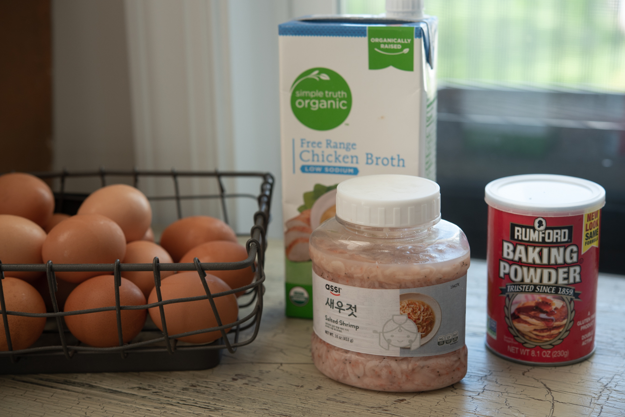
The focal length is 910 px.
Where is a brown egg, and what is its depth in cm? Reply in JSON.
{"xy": [193, 308], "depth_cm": 53.4}
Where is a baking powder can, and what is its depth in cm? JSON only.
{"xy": [542, 268], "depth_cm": 53.9}
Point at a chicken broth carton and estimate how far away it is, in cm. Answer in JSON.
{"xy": [349, 119], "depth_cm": 58.1}
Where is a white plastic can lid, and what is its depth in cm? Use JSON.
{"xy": [545, 194], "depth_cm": 55.1}
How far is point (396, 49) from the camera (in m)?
0.56
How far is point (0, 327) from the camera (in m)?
0.53
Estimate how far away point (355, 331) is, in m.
0.52
